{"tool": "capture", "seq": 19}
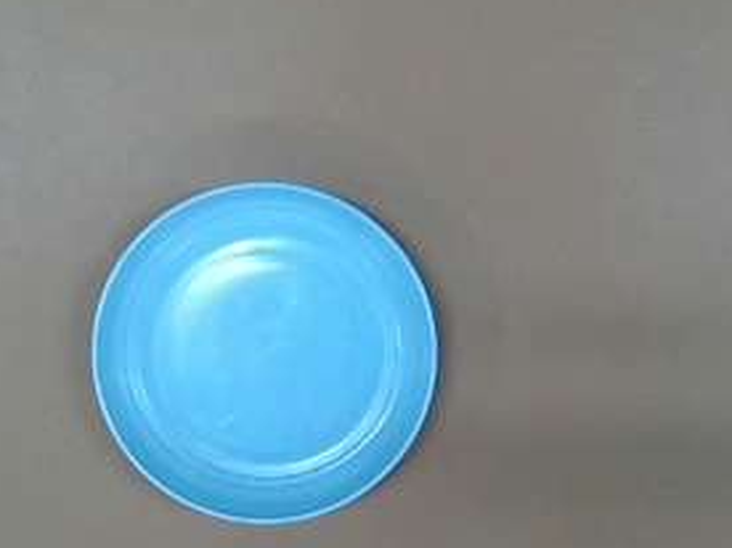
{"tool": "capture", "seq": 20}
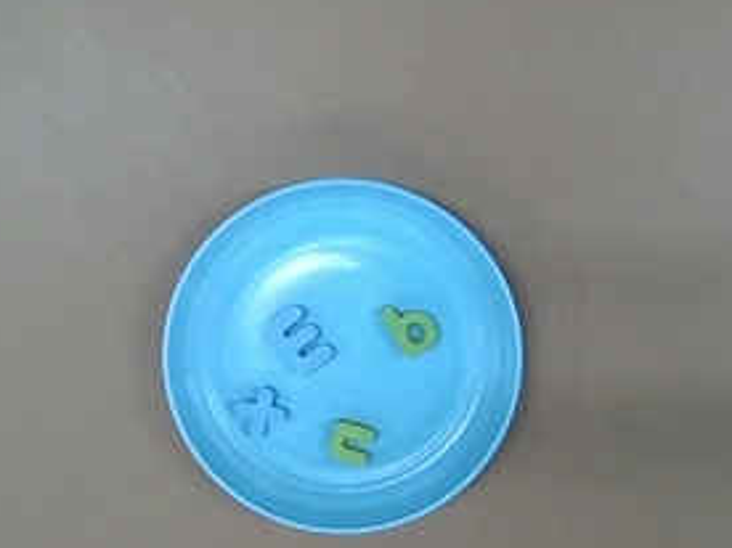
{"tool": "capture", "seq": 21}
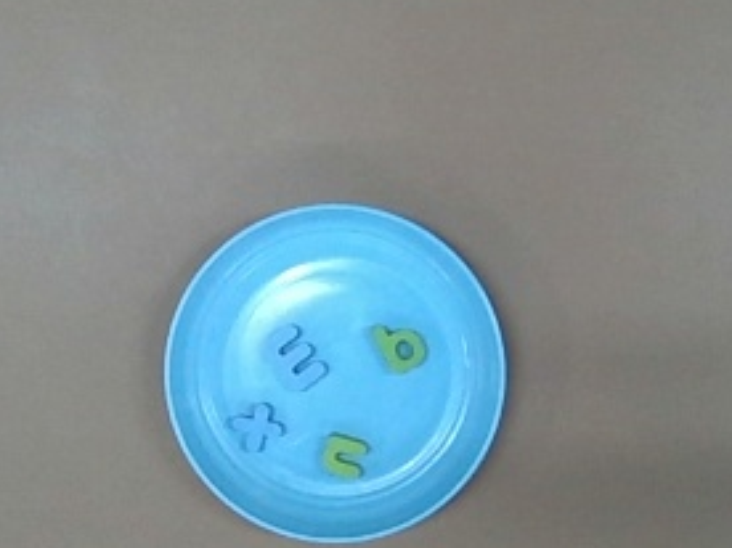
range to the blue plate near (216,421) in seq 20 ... 591 millimeters.
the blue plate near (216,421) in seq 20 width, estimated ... 201 millimeters.
